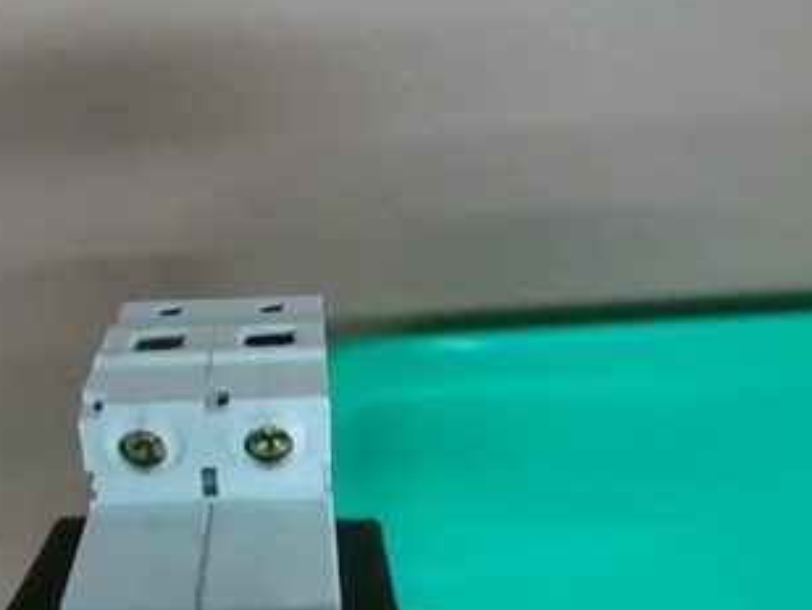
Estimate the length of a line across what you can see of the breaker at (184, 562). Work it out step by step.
Physical span ≈ 3.6 cm
Edges: (74, 562), (335, 562)
Span in the image = 335 − 74 = 261 px
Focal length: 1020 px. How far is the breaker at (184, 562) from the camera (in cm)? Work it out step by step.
Distance from the camera = focal length × physical span ÷ span in the image = 1020 × 3.6 ÷ 261 = 14.1 cm
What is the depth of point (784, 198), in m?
0.253
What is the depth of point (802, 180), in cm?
25.2
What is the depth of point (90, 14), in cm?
24.4
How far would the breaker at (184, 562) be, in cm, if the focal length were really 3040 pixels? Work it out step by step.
Distance from the camera = focal length × physical span ÷ span in the image = 3040 × 3.6 ÷ 261 = 41.9 cm
